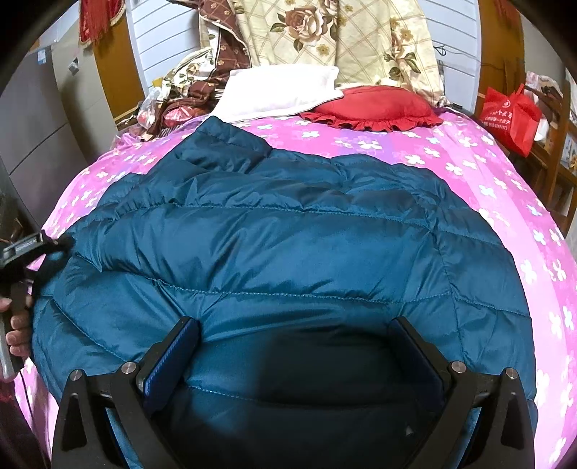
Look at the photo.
Need depth of pixel (311, 151) from the camera.
Options: 14.1 inches | 28.1 inches
14.1 inches
Compute the norm of the vector from pixel (309, 372) to pixel (259, 107).
Options: 6.1 inches | 51.3 inches | 25.3 inches | 12.4 inches
25.3 inches
What's the z-distance of pixel (332, 323) from the camera?
Options: 2.1 inches | 4.3 inches | 0.5 inches | 1.1 inches
4.3 inches
Find the depth of pixel (327, 322).
Options: 20.1 inches | 43.3 inches | 4.3 inches | 9.3 inches
4.3 inches
Need depth of pixel (309, 372) from the camera.
Options: 2.1 inches | 3.7 inches
3.7 inches
Depth of pixel (207, 246) from the viewer?
Options: 13.9 inches | 4.8 inches | 2.8 inches | 8.2 inches
4.8 inches
